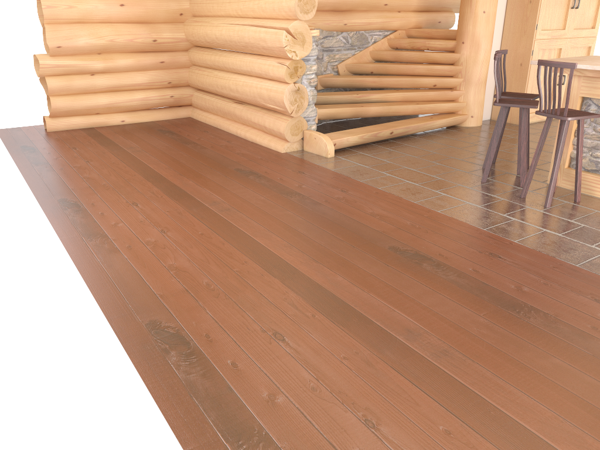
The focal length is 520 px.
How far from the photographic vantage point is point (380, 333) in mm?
3007

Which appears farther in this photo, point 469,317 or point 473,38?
point 473,38

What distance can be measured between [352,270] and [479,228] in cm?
139

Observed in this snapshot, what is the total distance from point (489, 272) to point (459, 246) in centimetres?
45

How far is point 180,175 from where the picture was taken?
5.89 metres

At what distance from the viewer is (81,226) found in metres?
4.50

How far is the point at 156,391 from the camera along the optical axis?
2.54 metres

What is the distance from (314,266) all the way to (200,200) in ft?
5.93

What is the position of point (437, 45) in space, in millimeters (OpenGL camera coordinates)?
(2220, 2880, -8360)

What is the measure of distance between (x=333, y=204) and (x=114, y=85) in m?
5.09

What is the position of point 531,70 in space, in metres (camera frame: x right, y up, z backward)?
(3.64, 2.44, -8.19)

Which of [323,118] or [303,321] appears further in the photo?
[323,118]

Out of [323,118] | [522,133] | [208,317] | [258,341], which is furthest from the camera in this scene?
[323,118]

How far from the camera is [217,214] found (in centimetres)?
477

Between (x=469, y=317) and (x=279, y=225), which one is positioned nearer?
(x=469, y=317)

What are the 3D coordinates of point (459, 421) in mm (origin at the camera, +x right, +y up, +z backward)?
(722, -892, -2359)

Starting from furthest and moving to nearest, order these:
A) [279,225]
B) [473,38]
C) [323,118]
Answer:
[473,38], [323,118], [279,225]

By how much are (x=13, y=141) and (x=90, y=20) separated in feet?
7.09

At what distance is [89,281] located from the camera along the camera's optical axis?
11.7 ft

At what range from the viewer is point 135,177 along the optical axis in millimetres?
5814

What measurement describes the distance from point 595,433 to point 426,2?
8138 mm

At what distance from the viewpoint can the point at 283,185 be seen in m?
5.56

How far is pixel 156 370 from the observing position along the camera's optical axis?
2692 millimetres
